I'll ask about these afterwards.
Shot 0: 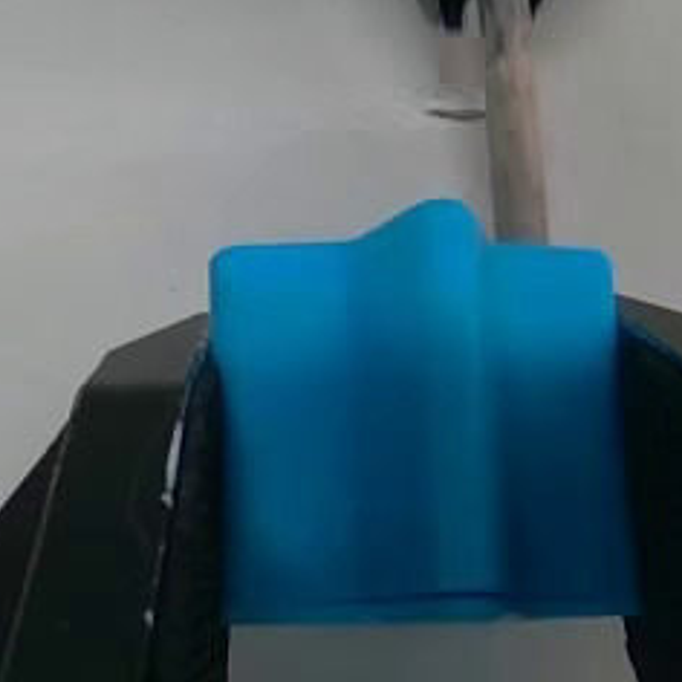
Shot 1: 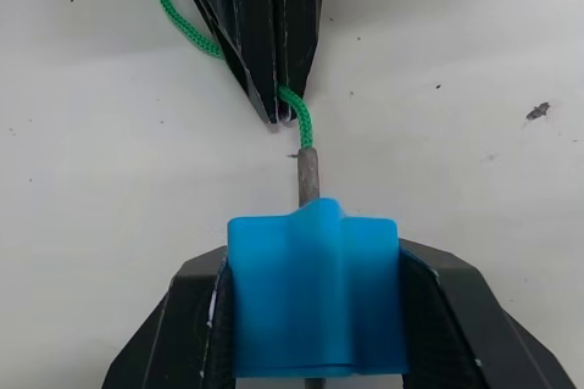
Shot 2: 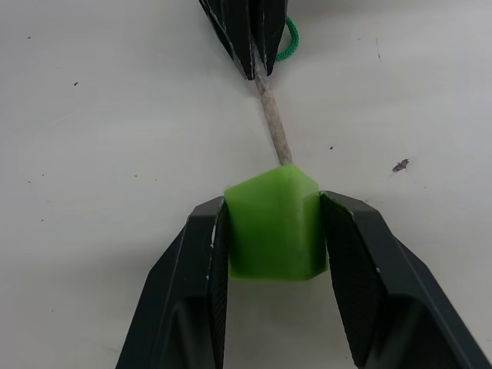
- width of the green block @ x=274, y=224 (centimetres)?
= 2.7
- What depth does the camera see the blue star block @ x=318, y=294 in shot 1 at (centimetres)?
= 7.8
